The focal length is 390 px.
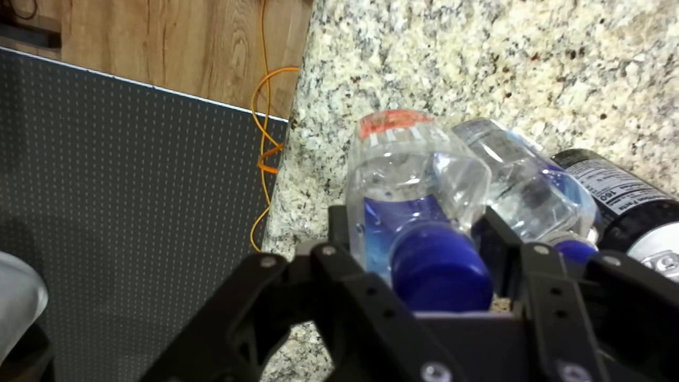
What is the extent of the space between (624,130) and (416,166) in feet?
0.838

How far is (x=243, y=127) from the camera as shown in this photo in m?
1.195

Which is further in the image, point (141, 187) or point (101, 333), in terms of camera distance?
point (101, 333)

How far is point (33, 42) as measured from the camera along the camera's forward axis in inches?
42.37

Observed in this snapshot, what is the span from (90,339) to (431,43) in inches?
71.15

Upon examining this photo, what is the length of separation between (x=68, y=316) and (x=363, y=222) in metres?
1.785

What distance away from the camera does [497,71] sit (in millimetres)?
303

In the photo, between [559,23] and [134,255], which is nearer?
[559,23]

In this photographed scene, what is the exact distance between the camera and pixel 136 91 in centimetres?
115.1

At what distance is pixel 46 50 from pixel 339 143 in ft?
3.947

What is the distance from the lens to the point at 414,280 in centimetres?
12.2

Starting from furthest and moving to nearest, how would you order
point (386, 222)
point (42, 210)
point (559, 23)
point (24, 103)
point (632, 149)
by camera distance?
point (42, 210), point (24, 103), point (632, 149), point (559, 23), point (386, 222)

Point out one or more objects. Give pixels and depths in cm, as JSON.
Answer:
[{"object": "blue cap", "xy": [440, 270], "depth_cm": 12.0}]

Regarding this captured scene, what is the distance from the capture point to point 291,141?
0.329 meters

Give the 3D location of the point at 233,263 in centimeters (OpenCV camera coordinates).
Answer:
(-39.2, 25.9, 140.1)

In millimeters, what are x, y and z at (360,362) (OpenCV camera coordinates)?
(4, 36, 83)

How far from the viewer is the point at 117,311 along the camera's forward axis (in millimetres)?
1497

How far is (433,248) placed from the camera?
125mm
